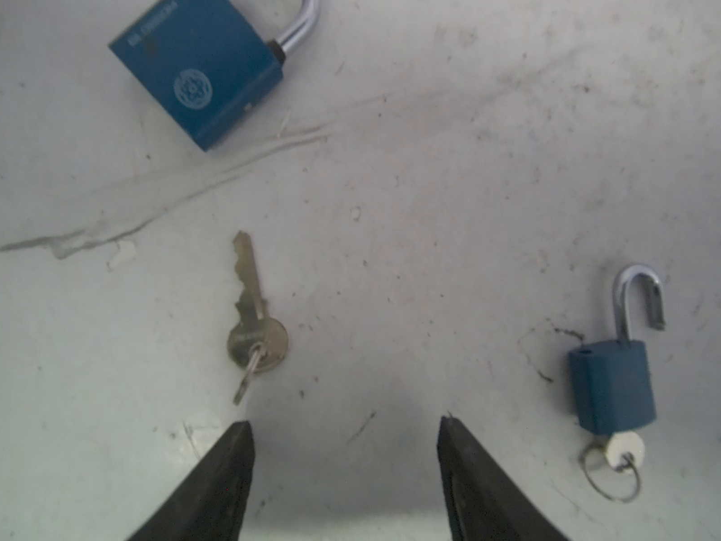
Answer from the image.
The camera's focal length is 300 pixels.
Q: the large padlock near (197, 70) vs the small padlock near (611, 389), which is further away
A: That's the small padlock.
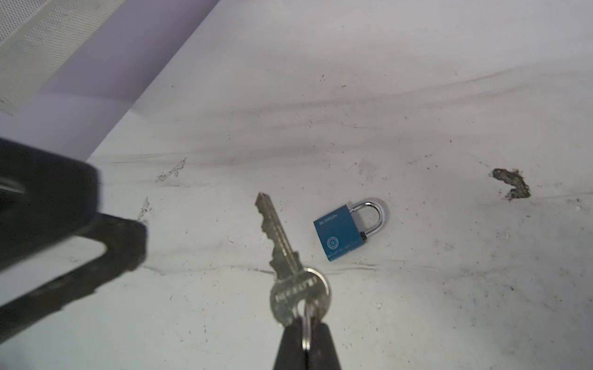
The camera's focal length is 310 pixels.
Q: the point at (359, 275) vs the point at (450, 9), which is further away
A: That's the point at (450, 9).
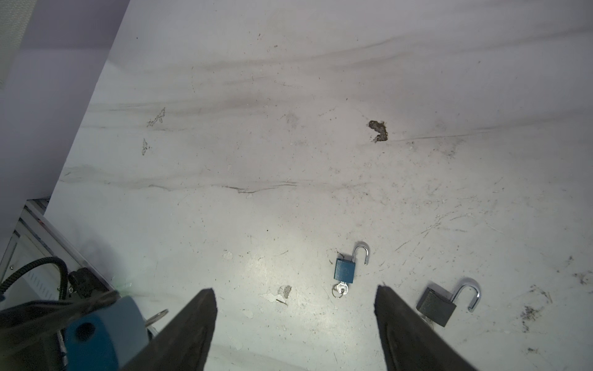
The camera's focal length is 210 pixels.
Q: the held padlock near (96, 334) vs the black padlock near (436, 307), which is further away
A: That's the black padlock.
